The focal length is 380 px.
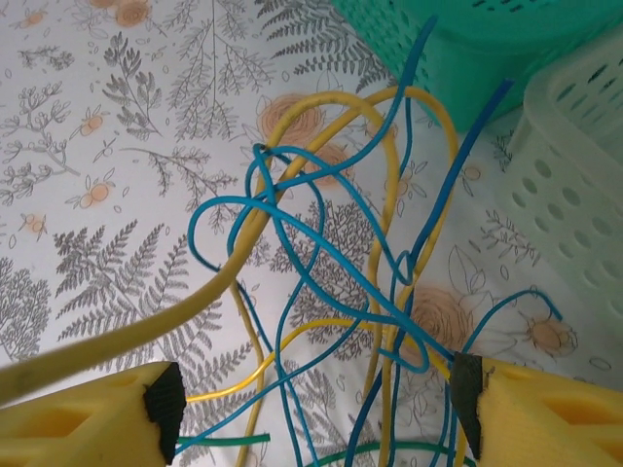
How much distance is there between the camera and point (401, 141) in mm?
223

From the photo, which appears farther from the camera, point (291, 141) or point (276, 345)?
point (291, 141)

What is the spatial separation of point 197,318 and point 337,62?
183mm

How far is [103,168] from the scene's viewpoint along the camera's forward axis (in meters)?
0.25

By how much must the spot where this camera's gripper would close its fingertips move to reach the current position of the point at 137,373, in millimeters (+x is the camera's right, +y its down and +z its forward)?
(-40, -5, -10)

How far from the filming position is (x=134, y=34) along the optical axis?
0.29m

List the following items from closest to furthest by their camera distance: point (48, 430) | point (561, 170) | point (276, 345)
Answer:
point (48, 430)
point (561, 170)
point (276, 345)

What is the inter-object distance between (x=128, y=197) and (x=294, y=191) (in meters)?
0.10

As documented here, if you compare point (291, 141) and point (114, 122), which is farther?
point (114, 122)

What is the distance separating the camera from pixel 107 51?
0.941 ft

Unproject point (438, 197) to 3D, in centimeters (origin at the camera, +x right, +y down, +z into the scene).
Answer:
(6.2, -1.8, 19.1)

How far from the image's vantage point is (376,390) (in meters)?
0.18

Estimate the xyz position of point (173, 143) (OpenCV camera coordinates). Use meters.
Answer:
(-0.091, -0.058, 0.245)

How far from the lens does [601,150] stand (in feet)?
0.38

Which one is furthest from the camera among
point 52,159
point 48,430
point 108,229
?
point 52,159

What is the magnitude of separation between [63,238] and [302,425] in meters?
0.18

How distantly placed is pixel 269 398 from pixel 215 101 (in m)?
0.19

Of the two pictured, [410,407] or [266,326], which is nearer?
[410,407]

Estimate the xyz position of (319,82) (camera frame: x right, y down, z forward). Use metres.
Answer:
(0.004, -0.099, 0.247)

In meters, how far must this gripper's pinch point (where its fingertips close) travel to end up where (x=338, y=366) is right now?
0.09

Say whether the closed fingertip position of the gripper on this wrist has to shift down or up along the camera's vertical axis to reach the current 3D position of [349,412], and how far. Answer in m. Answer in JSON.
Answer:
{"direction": "down", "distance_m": 0.047}

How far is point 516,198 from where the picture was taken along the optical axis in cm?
17.6

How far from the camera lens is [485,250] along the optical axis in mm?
193

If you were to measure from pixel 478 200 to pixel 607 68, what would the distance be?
3.10 inches

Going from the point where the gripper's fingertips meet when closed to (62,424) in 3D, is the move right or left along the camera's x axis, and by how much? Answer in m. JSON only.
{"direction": "left", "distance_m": 0.049}

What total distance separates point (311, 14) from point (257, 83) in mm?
70

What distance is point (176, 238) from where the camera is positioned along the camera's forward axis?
8.65 inches
